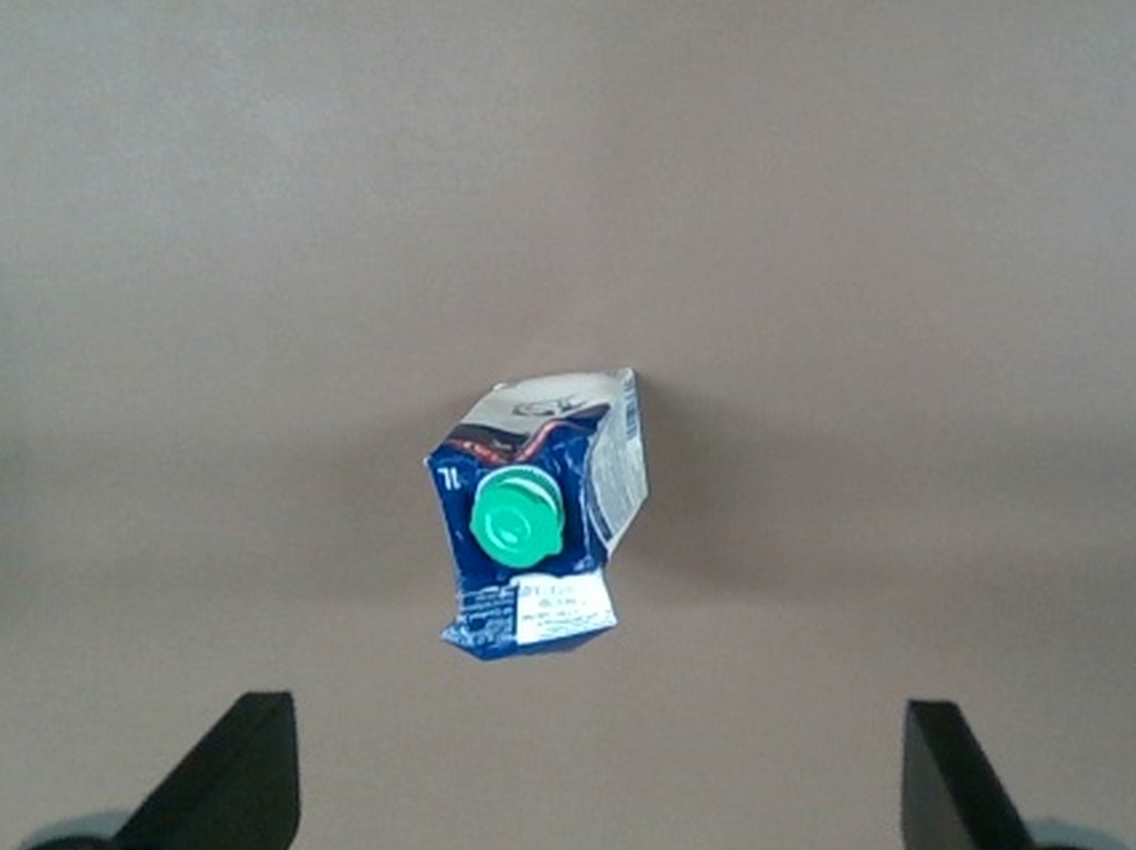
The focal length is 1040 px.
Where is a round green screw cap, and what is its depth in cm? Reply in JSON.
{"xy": [516, 512], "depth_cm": 36.9}
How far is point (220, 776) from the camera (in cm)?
12.5
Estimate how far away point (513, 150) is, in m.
0.54
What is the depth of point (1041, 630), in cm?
56.1
